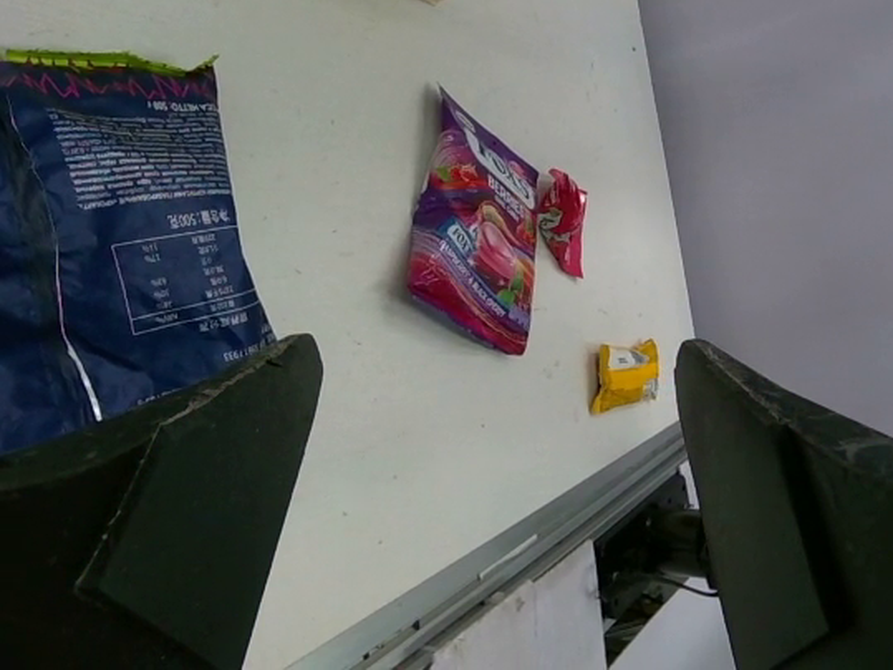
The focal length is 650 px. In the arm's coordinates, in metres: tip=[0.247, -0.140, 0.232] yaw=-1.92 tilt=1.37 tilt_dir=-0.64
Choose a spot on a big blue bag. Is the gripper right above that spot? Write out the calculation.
Big blue bag: at (130, 304)
Where the gripper would land: (81, 415)
Offset right in the picture ≈ -0.015 m (as if seen from straight overhead; perspective puts the point's pixel right of the landing spot)
Offset up in the picture ≈ 0.034 m
Picture right, in the arm's axes = (cos(yaw), sin(yaw)) = (cos(-1.92), sin(-1.92)) = (-0.342, -0.940)
Picture up, in the arm's axes = (-sin(yaw), cos(yaw)) = (0.940, -0.342)
Move = offset right * picture right + offset up * picture up = -0.015 * (-0.342, -0.940) + 0.034 * (0.940, -0.342) = (0.037, 0.002) m
New position = tip + move = (0.247, -0.140) + (0.037, 0.002) = (0.284, -0.138) m
Length of the move = sqrt(0.037^2 + 0.002^2) = 0.037 m
Lined up (within 0.02 m)? 0.037 >= 0.02, so no
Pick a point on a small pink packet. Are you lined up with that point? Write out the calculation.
Small pink packet: at (560, 214)
Where the gripper would land: (81, 415)
Offset right in the picture ≈ 0.323 m
Offset up in the picture ≈ 0.202 m
Picture right, in the arm's axes = (cos(yaw), sin(yaw)) = (cos(-1.92), sin(-1.92)) = (-0.342, -0.940)
Picture up, in the arm's axes = (-sin(yaw), cos(yaw)) = (0.940, -0.342)
Move = offset right * picture right + offset up * picture up = 0.323 * (-0.342, -0.940) + 0.202 * (0.940, -0.342) = (0.079, -0.373) m
New position = tip + move = (0.247, -0.140) + (0.079, -0.373) = (0.326, -0.513) m
Length of the move = sqrt(0.079^2 + (-0.373)^2) = 0.381 m
Lined up (within 0.02 m)? 0.381 >= 0.02, so no
